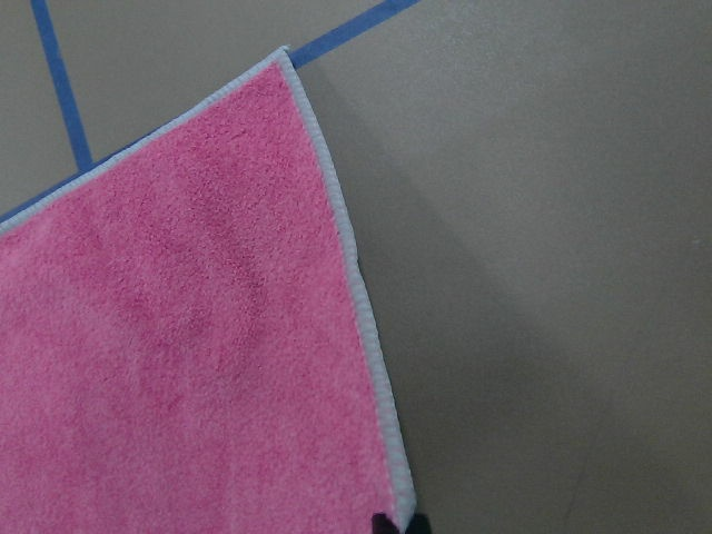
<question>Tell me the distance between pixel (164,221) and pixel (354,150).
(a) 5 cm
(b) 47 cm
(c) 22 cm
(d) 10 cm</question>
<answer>d</answer>
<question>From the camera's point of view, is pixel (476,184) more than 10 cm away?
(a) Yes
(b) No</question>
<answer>a</answer>
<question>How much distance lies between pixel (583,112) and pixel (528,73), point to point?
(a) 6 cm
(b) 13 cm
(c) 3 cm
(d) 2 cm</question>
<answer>c</answer>
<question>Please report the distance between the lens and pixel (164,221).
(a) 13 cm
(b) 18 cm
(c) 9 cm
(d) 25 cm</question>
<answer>d</answer>
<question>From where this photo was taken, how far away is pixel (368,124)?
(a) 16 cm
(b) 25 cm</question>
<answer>b</answer>
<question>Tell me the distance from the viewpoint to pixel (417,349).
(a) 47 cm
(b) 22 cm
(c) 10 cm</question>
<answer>b</answer>
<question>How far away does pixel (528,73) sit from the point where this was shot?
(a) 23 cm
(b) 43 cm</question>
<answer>a</answer>
